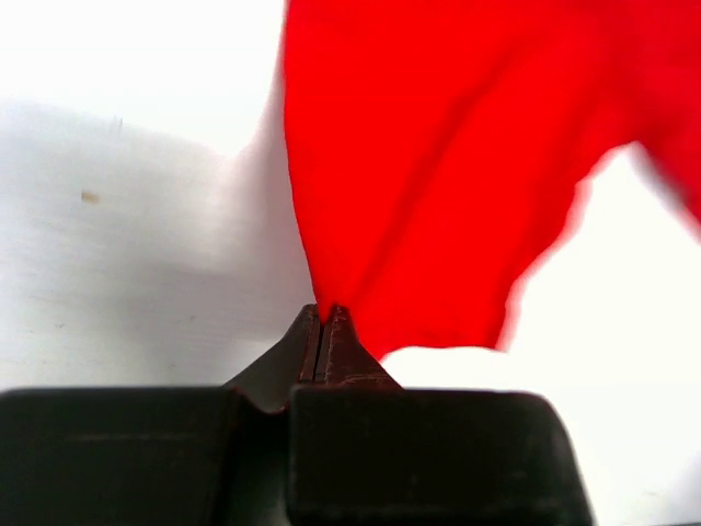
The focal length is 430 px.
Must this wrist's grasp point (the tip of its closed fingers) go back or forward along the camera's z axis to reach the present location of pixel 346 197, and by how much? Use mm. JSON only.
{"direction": "forward", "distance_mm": 34}

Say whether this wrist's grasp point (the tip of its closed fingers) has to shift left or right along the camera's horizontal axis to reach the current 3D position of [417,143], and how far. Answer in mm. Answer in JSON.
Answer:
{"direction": "right", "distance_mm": 38}

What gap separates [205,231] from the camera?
174mm

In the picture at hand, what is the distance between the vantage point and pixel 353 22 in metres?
0.161

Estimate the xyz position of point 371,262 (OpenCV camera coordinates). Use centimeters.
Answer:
(1.4, -0.2, 19.7)

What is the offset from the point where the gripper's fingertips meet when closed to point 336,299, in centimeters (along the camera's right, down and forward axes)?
(0.3, -0.2, 5.0)

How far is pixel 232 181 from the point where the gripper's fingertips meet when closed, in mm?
67

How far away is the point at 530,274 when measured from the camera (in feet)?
0.776

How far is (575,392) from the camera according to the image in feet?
0.956

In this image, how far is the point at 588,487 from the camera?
0.344m

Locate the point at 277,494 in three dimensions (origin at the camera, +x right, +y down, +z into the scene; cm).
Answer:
(-0.9, 3.3, 6.1)

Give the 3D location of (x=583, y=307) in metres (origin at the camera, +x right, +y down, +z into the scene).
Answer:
(0.147, 0.025, 0.261)

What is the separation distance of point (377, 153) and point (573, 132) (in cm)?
10.2

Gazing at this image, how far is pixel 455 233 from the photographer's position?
20.7 centimetres

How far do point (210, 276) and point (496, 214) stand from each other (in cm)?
13.8

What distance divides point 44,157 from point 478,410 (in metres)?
0.169

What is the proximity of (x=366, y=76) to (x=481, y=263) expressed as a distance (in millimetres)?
107

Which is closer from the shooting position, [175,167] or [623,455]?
[175,167]

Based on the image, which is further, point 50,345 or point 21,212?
point 50,345

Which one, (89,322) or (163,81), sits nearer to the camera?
(163,81)

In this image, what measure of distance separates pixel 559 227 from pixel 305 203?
0.137 meters

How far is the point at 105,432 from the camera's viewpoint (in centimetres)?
3.3

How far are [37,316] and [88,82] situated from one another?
0.091 metres

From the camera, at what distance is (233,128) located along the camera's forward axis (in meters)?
0.163

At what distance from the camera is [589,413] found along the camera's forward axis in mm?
307

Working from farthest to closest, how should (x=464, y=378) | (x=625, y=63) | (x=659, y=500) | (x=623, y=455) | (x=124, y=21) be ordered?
1. (x=659, y=500)
2. (x=623, y=455)
3. (x=464, y=378)
4. (x=625, y=63)
5. (x=124, y=21)

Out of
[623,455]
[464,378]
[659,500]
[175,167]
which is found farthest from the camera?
[659,500]
